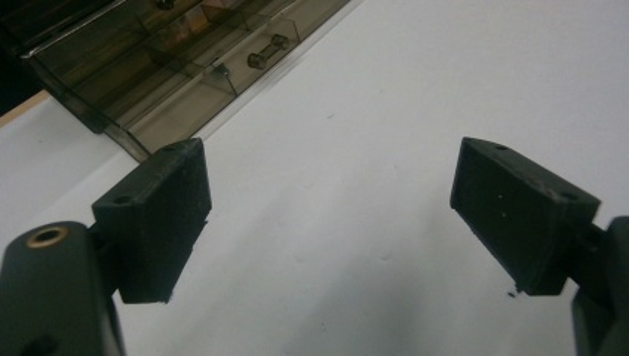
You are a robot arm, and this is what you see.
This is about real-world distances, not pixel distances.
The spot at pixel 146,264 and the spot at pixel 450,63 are 0.195 meters apart.
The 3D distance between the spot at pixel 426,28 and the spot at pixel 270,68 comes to 0.116 meters.
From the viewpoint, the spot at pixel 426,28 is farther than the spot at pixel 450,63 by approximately 0.030 meters.
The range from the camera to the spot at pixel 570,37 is 0.181 meters.
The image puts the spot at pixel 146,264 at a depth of 0.070 meters.
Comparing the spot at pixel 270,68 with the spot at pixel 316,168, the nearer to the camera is the spot at pixel 316,168.
